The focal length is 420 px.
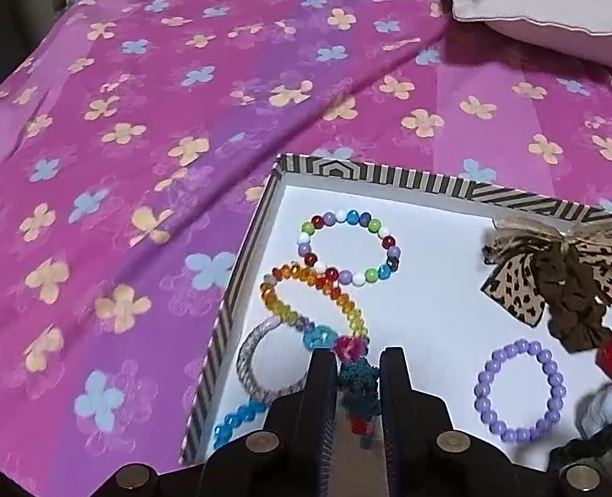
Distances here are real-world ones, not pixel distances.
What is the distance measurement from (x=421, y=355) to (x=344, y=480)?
3.73 inches

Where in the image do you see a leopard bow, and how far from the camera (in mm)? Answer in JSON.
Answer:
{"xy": [559, 266], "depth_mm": 258}

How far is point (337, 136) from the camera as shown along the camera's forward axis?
37.7 cm

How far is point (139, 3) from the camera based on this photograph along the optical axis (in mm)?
568

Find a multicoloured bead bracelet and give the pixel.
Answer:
(360,386)

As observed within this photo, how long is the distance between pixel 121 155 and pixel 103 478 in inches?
11.34

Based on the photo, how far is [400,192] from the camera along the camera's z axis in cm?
31.8

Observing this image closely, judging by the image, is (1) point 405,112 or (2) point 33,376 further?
(1) point 405,112

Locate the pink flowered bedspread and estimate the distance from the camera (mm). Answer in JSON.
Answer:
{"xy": [120, 177], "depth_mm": 364}

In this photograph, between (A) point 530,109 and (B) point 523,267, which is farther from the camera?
(A) point 530,109

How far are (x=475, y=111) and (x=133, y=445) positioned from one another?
426 mm

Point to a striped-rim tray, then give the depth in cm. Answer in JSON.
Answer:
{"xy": [429, 185], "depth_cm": 30.4}

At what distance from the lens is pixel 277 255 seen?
305 mm

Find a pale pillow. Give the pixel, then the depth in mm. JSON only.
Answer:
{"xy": [566, 12], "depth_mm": 357}

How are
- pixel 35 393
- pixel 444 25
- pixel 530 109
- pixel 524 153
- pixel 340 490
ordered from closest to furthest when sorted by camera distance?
pixel 340 490, pixel 35 393, pixel 524 153, pixel 530 109, pixel 444 25

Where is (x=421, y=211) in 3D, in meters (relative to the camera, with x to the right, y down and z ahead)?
(0.090, -0.029, 0.321)

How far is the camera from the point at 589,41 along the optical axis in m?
0.37

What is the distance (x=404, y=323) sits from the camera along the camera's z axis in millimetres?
272

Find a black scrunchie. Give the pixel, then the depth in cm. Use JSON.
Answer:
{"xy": [607, 441], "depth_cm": 14.2}

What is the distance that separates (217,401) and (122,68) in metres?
0.43

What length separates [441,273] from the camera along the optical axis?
0.954 feet

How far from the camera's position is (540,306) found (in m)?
0.26

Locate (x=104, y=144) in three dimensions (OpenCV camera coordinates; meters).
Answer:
(-0.209, -0.105, 0.390)
